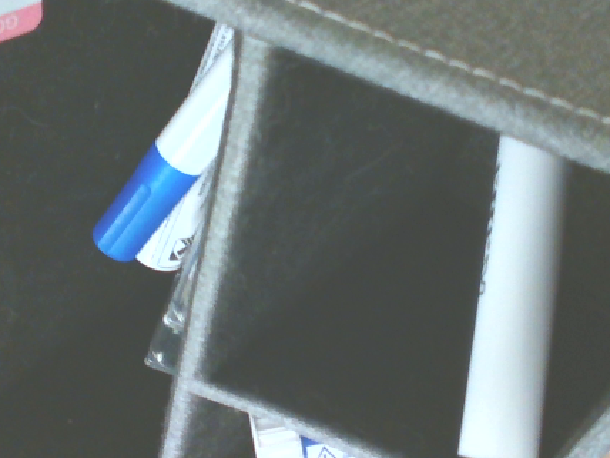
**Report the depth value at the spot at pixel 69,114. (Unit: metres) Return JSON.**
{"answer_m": 0.201}

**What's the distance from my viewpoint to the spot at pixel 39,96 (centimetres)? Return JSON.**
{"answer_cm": 19.0}

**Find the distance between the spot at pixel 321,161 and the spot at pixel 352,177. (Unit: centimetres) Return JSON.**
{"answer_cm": 1.9}

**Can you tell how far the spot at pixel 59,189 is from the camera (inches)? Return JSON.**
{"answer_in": 8.3}

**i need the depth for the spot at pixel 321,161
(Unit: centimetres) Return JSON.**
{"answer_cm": 15.4}

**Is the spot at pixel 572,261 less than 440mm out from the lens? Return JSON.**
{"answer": true}

